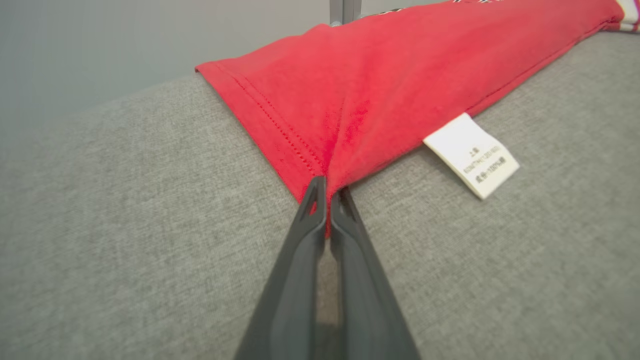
Q: What's the z-distance of the spot at pixel <176, 98> from the camera?
A: around 5.5 inches
Q: Does the camera see the spot at pixel <185, 213> from a shorter distance than the spot at pixel <143, 42>?
A: yes
Q: Give the depth of the spot at pixel <451, 21> relative to the camera.
A: around 5.6 inches
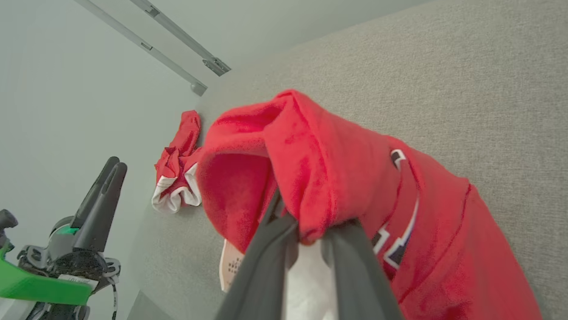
Q: What's the z-distance of the spot at pixel <245, 38> from the camera?
A: around 39.8 inches
Q: Does the camera see the spot at pixel <476, 83> from a shorter distance than the spot at pixel <370, 8>?
A: yes
Q: Give the depth of the spot at pixel <170, 93> relative to the camera.
A: around 43.5 inches
